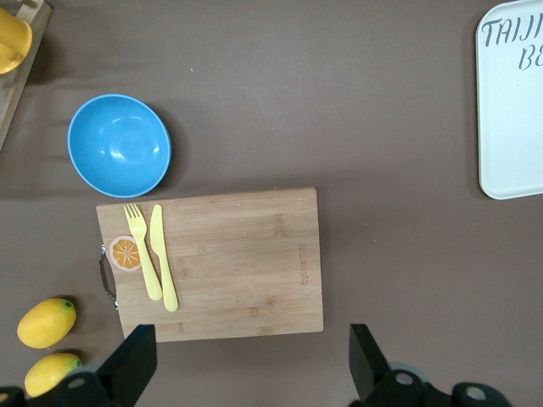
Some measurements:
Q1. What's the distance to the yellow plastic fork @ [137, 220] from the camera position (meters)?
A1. 0.485

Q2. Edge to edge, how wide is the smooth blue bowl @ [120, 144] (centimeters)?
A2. 13.5

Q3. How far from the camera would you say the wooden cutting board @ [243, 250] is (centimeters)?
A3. 50.0

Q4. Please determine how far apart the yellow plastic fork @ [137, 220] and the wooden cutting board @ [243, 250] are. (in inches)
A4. 6.5

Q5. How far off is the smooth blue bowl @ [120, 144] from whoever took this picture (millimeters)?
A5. 464

